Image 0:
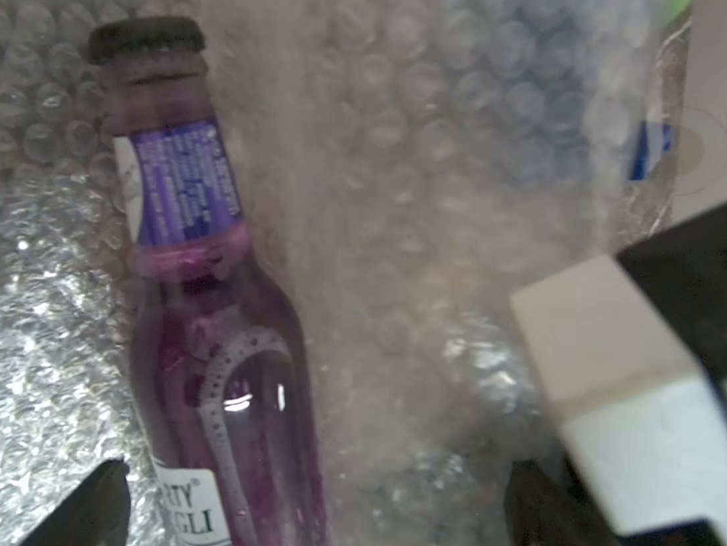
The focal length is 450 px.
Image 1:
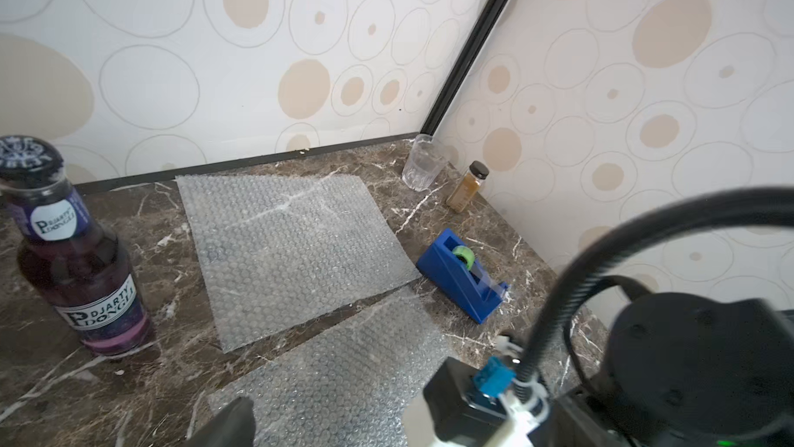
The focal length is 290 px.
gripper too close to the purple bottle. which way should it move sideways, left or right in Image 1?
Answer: right
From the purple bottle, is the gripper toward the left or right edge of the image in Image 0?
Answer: right
